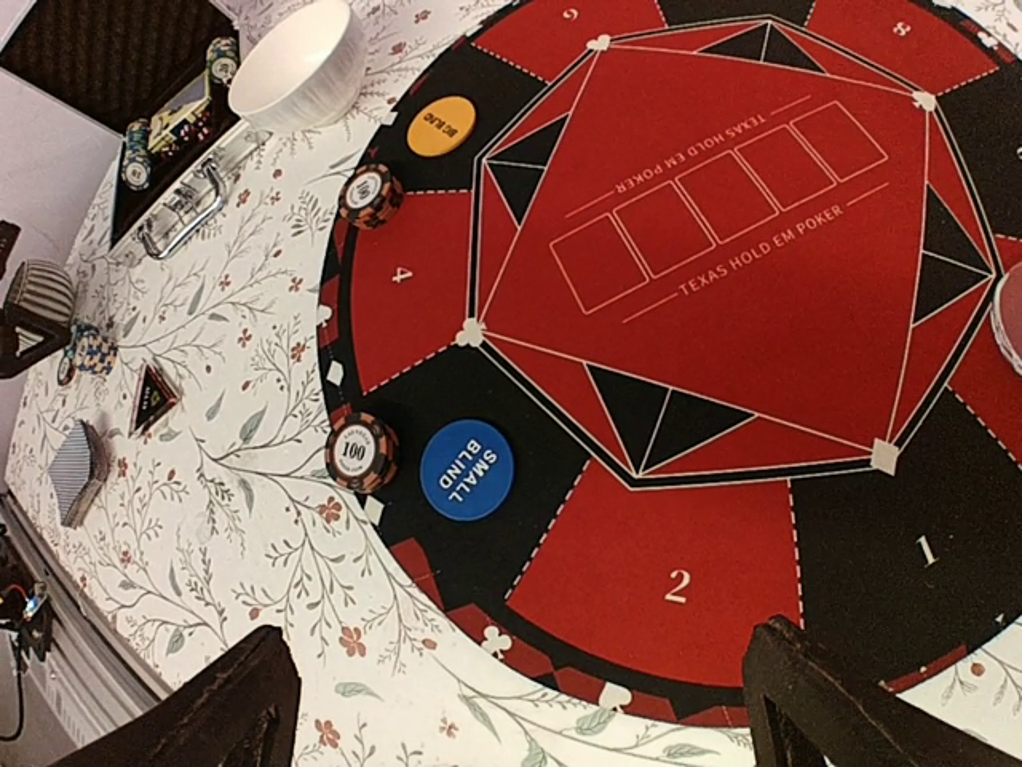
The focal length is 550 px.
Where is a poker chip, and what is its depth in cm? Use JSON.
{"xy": [360, 443], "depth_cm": 26.6}
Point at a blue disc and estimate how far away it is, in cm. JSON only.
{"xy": [467, 472], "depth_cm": 25.5}
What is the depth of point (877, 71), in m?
0.230
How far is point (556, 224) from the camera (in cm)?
27.6
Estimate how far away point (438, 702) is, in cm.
23.5
